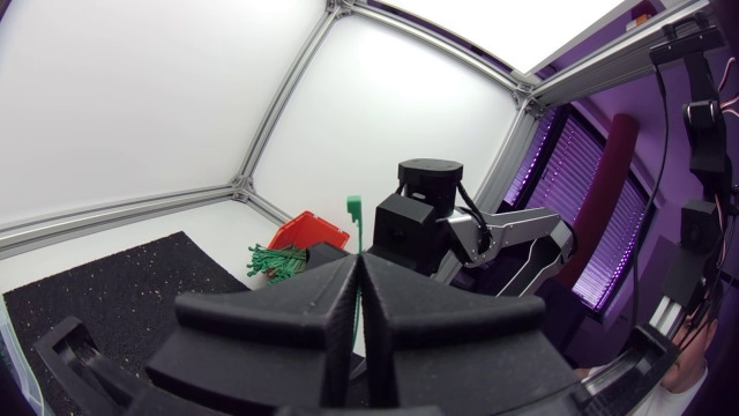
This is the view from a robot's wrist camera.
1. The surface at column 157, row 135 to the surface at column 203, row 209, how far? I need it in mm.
around 280 millimetres
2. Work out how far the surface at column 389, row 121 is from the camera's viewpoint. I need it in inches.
around 30.7 inches
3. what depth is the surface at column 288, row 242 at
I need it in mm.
around 664 millimetres
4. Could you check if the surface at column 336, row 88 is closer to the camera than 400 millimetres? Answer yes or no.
no
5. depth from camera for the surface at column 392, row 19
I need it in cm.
around 71.6 centimetres
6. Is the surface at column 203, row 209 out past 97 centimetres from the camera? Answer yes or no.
no
